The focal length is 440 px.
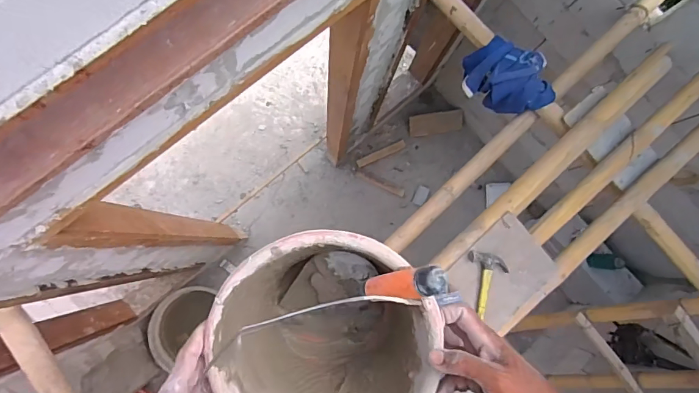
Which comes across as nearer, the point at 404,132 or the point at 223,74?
the point at 223,74

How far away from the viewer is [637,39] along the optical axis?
1.49m

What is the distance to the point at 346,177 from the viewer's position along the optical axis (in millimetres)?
2793

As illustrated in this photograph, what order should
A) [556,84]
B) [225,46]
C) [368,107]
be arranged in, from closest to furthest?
[225,46] < [556,84] < [368,107]

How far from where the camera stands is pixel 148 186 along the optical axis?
2.69 m

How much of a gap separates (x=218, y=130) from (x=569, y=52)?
1985mm

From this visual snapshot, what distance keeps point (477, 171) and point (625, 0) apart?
0.77 m

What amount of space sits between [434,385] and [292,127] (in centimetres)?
249.0

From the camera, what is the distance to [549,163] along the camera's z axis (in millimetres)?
1214

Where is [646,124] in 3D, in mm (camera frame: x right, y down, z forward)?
(881, -213, 1296)

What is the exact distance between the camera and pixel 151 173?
268.5cm

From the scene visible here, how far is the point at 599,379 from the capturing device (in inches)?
77.45

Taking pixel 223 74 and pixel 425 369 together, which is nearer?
pixel 425 369

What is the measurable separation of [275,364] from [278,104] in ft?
7.94

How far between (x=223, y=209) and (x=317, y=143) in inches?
27.51

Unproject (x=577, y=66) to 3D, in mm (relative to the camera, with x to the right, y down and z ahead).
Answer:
(768, -437, 1481)

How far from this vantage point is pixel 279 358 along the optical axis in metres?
0.58

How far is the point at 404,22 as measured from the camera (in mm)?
1309

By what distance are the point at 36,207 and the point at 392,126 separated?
221.4 centimetres

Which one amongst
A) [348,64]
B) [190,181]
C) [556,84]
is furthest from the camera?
[190,181]

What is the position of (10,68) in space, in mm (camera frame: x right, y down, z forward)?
(-361, -136, 483)

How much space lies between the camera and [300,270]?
55.8 cm

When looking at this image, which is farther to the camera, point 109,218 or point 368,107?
point 368,107
